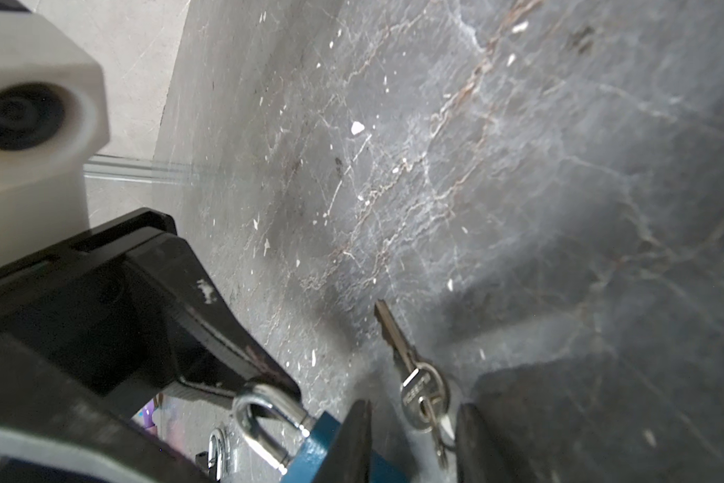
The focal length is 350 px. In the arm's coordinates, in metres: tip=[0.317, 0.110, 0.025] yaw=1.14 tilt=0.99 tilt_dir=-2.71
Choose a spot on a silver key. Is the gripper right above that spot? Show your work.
Silver key: pixel (411, 370)
Where the gripper would land: (446, 402)
Offset right in the picture: about -0.015 m
Offset up in the picture: about 0.005 m
Picture right, in the arm's axes = (cos(yaw), sin(yaw)) = (cos(1.14), sin(1.14)) = (0.418, 0.909)
Picture up, in the arm's axes = (-sin(yaw), cos(yaw)) = (-0.909, 0.418)
Move = offset right * picture right + offset up * picture up = -0.015 * (0.418, 0.909) + 0.005 * (-0.909, 0.418) = (-0.011, -0.012) m
Target = tip + move = (0.317, 0.110) + (-0.011, -0.012) = (0.306, 0.098) m
Distance to move = sqrt((-0.011)^2 + (-0.012)^2) = 0.016 m
Lined up (within 0.02 m)? 0.016 < 0.02, so yes
